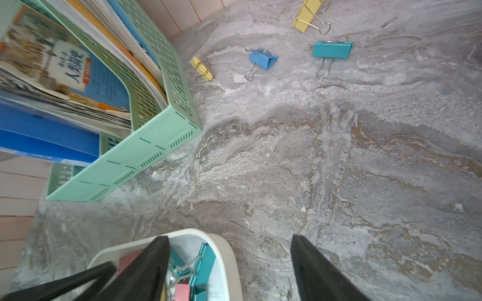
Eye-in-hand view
> Where does the yellow clip near (201, 68) sit relative to the end effector, in its frame, along all three axes in metres? Roughly is fine.
left by 0.06 meters, up by 0.07 meters, forward by 0.31 meters
> Tell me whether the jaws would still fall short of the file organizer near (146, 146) once pushed 0.1 meters along their axis.
yes
> Where is the blue clip near (263, 59) relative to my fingertips, in my own frame in metres? Roughly is fine.
right by 0.06 meters, up by 0.09 meters, forward by 0.29 meters
> Along the direction of approach, how far does the loose teal clip near (332, 49) lie ahead of the tips in metres? Roughly is fine.
around 0.24 meters
> the move, not forward, that aims the claw at the loose teal clip near (332, 49) in metres? Roughly is fine.
right by 0.15 meters, up by 0.10 meters
